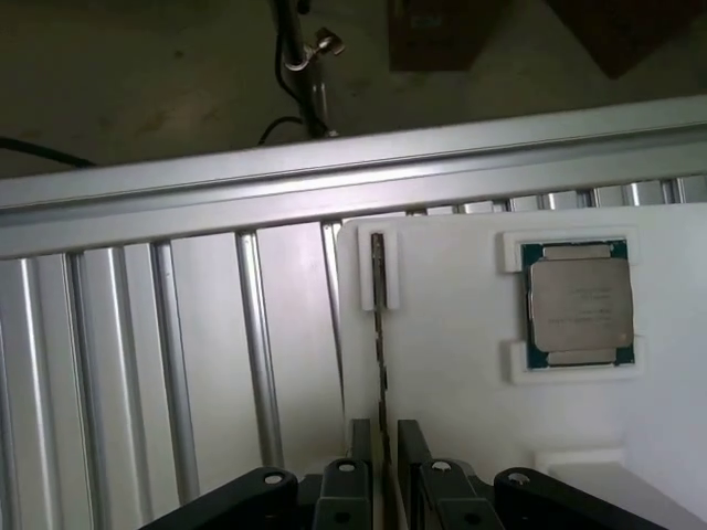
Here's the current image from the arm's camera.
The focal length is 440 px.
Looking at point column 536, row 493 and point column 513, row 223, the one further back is point column 513, row 223.
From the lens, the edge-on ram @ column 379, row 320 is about 16.3 cm away.
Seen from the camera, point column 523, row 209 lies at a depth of 20.0 cm.
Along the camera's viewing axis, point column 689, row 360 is 19.1 cm out.
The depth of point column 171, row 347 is 20.0 cm.
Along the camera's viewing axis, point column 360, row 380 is 19.1 cm out.
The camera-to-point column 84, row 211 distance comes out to 20.1 cm.
